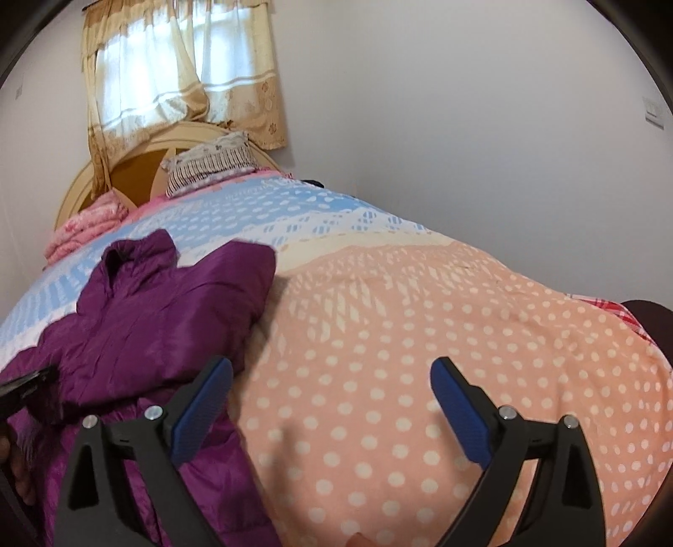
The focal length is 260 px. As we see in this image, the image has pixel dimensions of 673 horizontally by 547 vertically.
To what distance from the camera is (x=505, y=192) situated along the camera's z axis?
0.817 metres

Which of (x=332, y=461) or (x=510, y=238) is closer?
(x=332, y=461)

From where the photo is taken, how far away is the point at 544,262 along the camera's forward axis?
753mm

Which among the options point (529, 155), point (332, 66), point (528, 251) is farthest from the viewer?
point (332, 66)

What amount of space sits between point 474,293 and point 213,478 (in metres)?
0.285

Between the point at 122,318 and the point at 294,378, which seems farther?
the point at 122,318

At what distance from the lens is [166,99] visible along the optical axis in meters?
1.063

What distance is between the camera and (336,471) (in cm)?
12.4

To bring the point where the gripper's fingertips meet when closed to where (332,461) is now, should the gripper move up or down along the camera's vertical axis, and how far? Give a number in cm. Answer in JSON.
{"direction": "down", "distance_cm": 6.8}

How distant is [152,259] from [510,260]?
1234 millimetres

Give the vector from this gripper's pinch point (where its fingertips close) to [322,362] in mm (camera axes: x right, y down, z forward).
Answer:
(-6, 23, 69)

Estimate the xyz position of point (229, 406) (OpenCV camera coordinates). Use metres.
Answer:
(-0.075, 0.090, 0.170)

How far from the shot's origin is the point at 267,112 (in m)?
1.452

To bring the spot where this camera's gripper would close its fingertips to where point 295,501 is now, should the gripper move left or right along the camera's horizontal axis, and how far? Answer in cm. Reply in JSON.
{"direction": "left", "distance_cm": 2.0}

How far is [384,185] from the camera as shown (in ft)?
5.172

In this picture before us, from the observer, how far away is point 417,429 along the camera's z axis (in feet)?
0.455

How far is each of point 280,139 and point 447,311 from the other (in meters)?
1.750

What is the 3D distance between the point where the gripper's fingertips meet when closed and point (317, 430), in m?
0.060

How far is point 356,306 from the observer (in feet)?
0.830

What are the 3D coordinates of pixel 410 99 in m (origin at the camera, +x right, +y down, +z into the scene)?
(0.421, -0.961, 1.017)

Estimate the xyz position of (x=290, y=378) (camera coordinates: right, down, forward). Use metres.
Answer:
(-0.029, 0.070, 0.188)

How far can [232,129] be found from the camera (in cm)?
142.9

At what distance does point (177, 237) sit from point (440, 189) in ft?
3.850

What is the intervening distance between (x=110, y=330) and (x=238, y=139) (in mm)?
1567

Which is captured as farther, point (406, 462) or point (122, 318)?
point (122, 318)

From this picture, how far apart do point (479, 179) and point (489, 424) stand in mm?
1157

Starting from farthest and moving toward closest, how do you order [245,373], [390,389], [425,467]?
[245,373] → [390,389] → [425,467]
